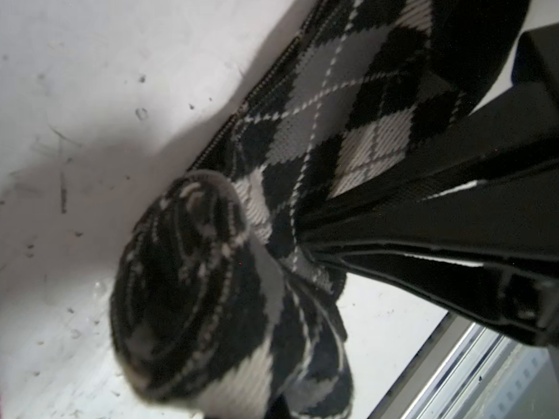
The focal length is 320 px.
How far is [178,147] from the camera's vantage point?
98 mm

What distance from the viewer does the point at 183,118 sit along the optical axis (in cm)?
9.6

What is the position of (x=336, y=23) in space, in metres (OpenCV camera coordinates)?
(0.018, -0.055, 0.101)

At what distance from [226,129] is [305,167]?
0.101 ft

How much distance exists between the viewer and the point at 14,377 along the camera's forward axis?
0.317 ft

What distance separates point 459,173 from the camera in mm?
99

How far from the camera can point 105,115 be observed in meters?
0.085

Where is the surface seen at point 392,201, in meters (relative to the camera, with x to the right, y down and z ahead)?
(0.036, -0.003, 0.110)

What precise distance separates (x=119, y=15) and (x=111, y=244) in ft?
0.206

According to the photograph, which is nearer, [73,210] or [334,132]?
[73,210]

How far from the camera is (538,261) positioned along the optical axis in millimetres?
81

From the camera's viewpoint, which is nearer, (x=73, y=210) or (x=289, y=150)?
(x=73, y=210)

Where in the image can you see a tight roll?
[199, 300]

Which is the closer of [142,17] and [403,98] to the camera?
[142,17]

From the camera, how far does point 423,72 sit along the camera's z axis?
12.7 centimetres

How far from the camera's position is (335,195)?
125 mm

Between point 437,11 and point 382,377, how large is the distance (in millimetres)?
178

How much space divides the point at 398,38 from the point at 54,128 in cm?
11.4

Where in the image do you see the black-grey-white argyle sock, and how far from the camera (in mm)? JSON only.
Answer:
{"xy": [347, 107], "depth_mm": 116}
